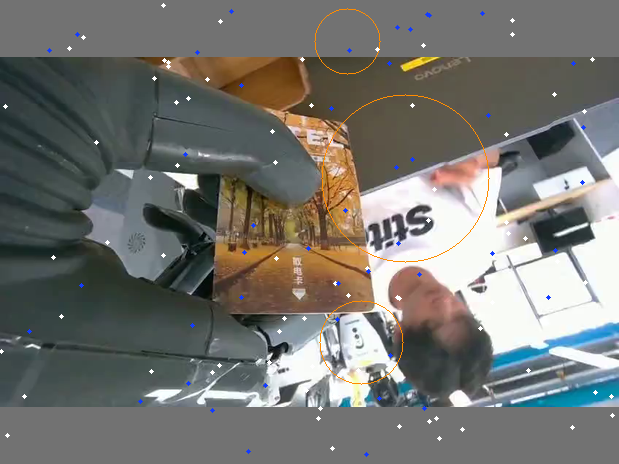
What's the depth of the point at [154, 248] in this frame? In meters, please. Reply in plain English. Its depth is about 1.5m.
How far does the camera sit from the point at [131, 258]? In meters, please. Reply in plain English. Approximately 1.4m.
